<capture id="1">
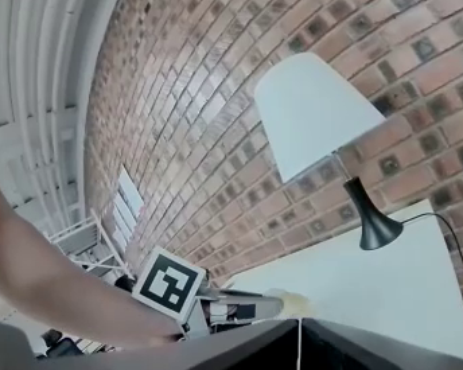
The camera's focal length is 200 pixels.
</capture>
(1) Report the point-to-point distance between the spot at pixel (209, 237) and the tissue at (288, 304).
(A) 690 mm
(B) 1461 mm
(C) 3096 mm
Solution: (A) 690 mm
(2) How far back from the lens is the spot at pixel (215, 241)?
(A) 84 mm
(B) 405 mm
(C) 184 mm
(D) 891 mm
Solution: (D) 891 mm
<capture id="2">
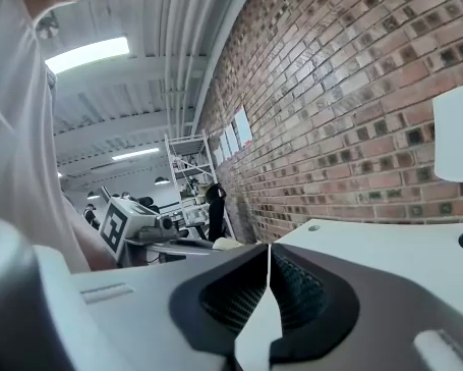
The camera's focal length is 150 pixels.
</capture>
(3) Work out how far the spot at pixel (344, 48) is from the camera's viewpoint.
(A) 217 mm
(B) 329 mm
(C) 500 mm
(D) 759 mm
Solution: (B) 329 mm
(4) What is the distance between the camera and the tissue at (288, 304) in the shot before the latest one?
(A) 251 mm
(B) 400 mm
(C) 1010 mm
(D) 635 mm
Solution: (A) 251 mm
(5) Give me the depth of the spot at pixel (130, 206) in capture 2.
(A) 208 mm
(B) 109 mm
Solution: (A) 208 mm
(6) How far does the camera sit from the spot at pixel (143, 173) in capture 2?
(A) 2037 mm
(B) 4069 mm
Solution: (B) 4069 mm
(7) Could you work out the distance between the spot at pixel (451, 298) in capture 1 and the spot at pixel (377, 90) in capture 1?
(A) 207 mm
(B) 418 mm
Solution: (B) 418 mm
